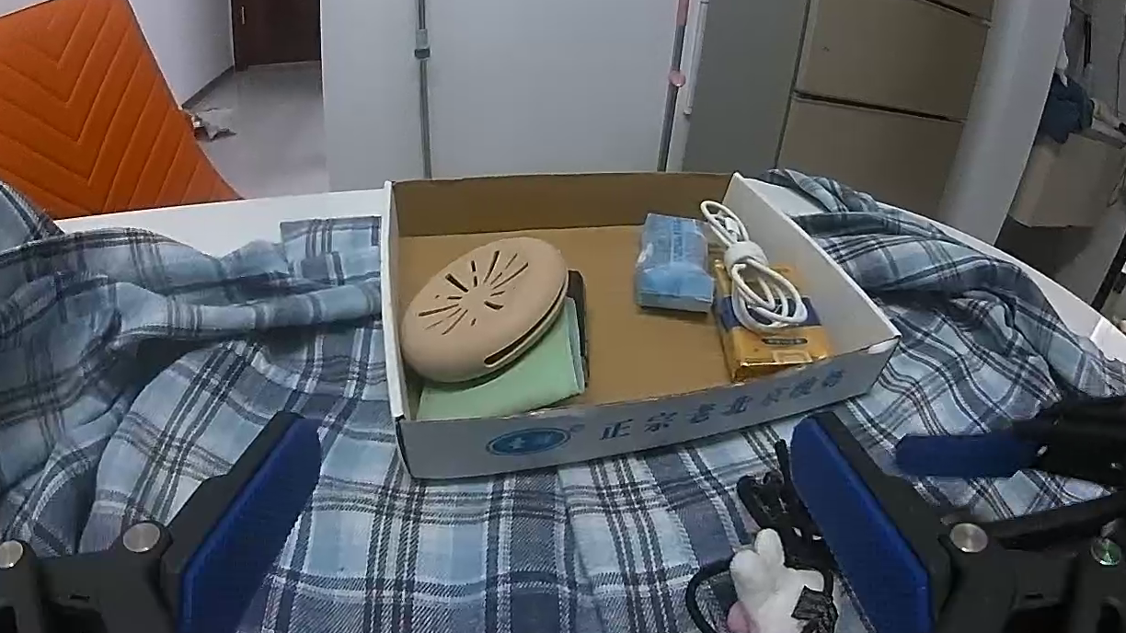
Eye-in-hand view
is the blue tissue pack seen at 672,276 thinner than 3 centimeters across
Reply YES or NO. NO
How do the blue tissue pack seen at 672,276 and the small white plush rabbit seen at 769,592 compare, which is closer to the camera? The small white plush rabbit is closest.
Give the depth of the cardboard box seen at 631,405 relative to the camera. About 20.4 centimeters from the camera.
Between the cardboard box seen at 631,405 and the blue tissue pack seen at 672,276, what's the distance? My estimate is 11.6 centimeters.
